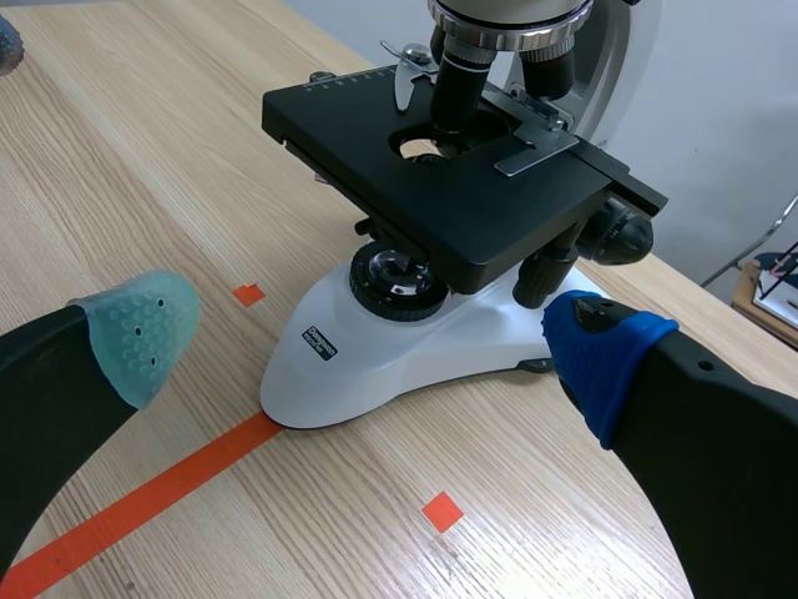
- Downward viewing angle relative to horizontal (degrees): 47 degrees
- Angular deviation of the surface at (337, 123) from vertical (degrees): 88 degrees
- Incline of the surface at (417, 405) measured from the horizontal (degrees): 0 degrees
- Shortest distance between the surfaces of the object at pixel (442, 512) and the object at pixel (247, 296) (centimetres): 20 cm
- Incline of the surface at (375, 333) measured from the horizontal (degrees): 33 degrees
